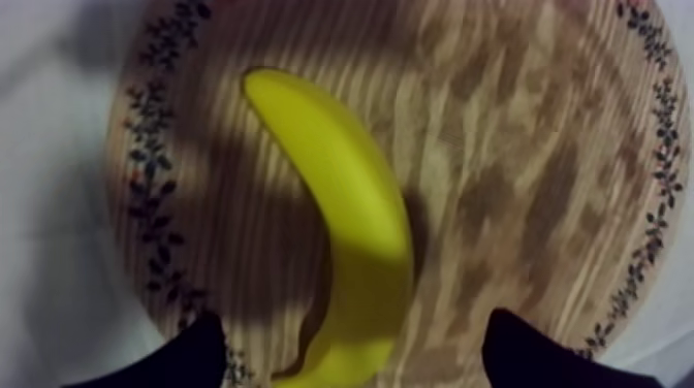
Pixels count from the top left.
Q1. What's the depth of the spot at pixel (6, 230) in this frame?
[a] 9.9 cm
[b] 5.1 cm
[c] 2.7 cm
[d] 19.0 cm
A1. d

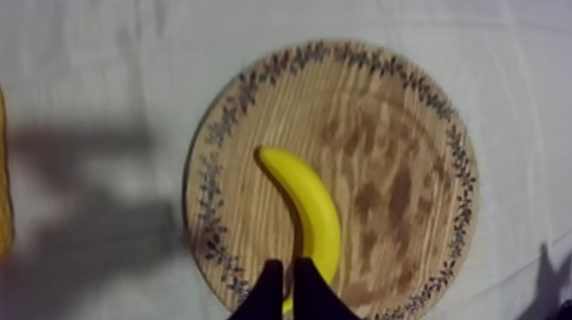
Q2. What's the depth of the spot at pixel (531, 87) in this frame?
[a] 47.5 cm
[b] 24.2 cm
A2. a

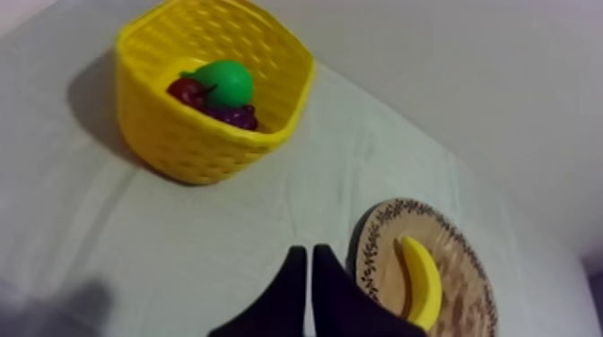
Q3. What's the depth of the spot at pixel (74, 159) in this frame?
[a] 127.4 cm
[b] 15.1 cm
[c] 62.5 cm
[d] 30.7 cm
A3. d

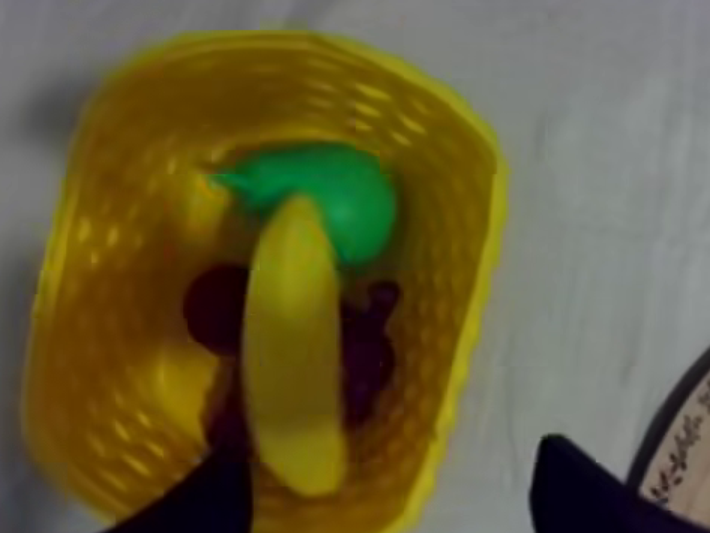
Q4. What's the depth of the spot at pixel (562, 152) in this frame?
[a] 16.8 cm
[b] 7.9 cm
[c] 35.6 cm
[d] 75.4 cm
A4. c

